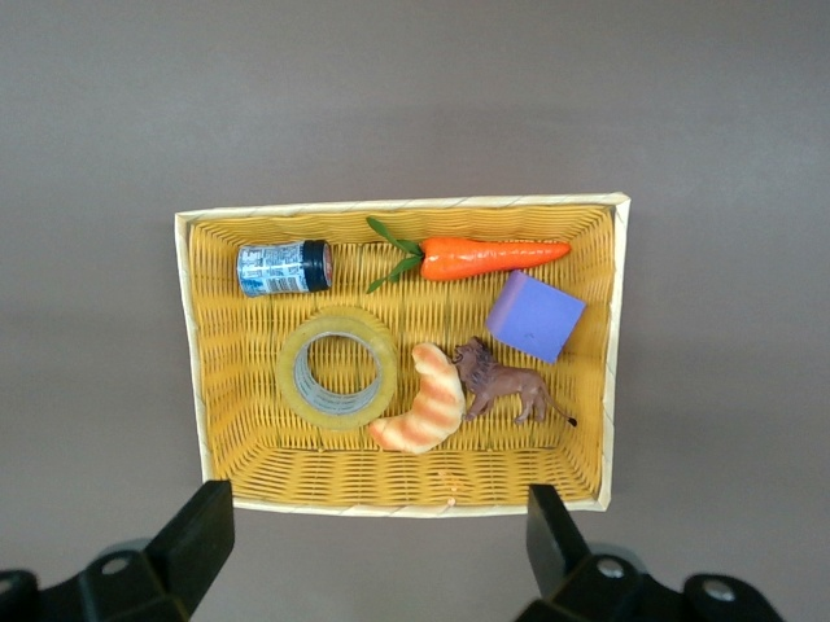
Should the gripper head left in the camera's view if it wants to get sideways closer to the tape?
yes

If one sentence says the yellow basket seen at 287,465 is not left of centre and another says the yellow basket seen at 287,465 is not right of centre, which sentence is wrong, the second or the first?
the first

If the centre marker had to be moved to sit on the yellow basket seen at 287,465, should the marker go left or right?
left

